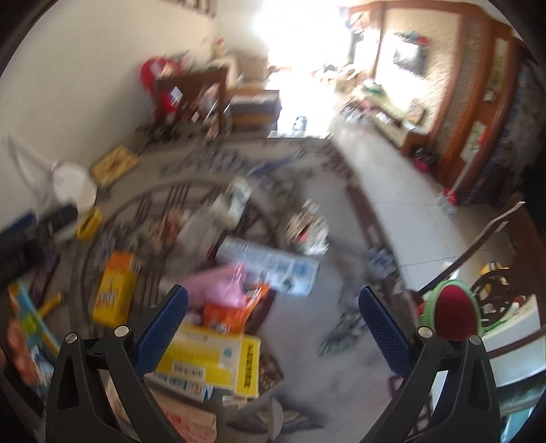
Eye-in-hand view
Q: Which sits further from the lens, the crumpled foil wad at (307, 228) or the white-blue carton at (269, 266)?
A: the crumpled foil wad
Q: Now determine: the surface at (136, 281) or the surface at (243, 216), which is farther from the camera?
A: the surface at (243, 216)
Q: Need depth of the surface at (294, 147) from the camera. (in cm)
A: 56.2 centimeters
Q: Estimate depth: the surface at (394, 141). (in cm)
A: 219.3 centimeters
Q: Taking the surface at (230, 279) as the closer one, how much farther is the surface at (239, 122), in cm?
A: 173.6 centimeters
Q: Say the depth of the surface at (204, 164). (in cm)
A: 49.6 centimeters
Q: how far away is the white-blue carton at (269, 266) from the crumpled foil wad at (307, 228)
(in cm)
A: 8.8 centimeters
